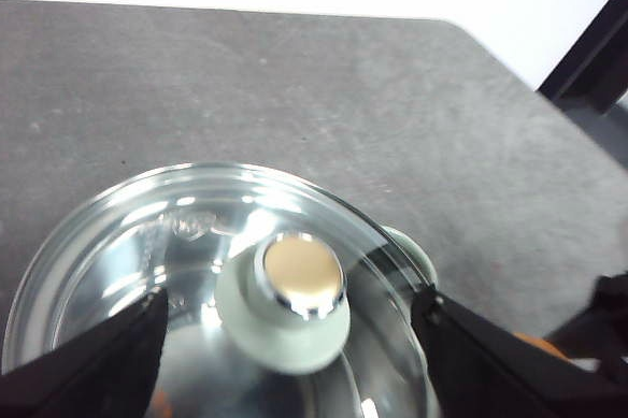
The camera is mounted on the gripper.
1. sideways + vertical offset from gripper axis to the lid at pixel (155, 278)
Left: 0.085 m; down: 0.079 m
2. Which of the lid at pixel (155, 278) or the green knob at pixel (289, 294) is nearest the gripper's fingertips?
The green knob
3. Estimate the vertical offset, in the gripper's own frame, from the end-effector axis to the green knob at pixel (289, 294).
Down: 0.041 m
